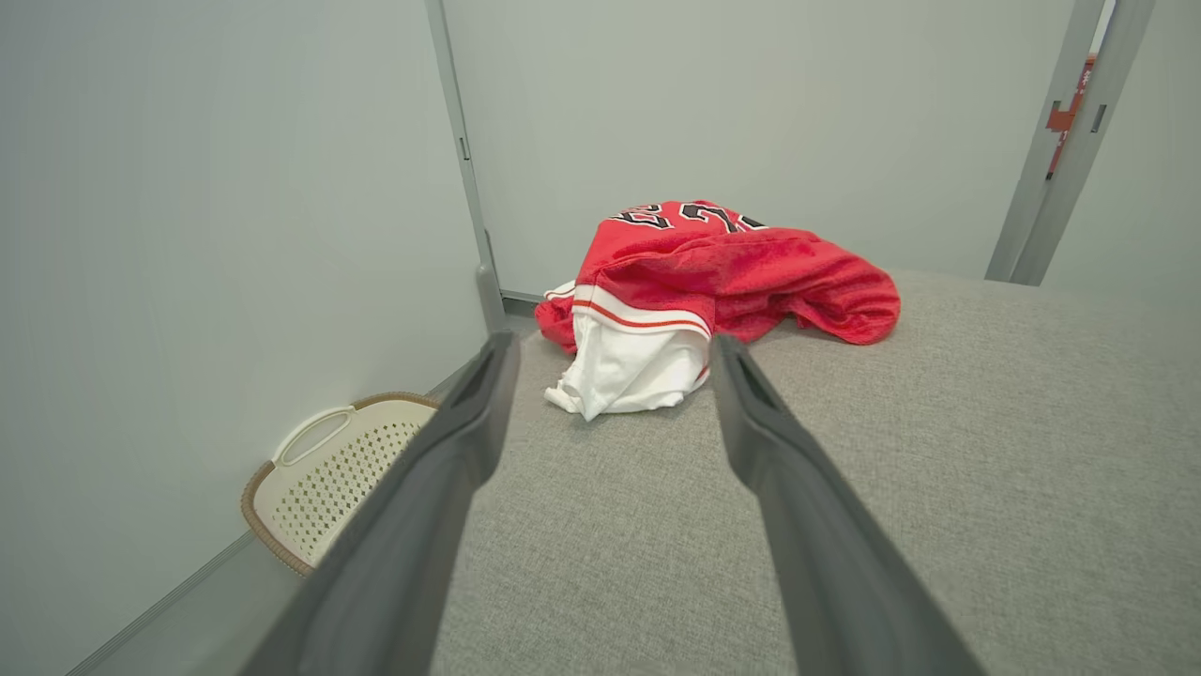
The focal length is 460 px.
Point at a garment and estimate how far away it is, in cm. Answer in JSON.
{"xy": [713, 281], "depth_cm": 31.0}
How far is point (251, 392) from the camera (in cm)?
53.0
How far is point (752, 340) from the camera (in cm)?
34.9
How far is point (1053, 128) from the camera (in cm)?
57.3
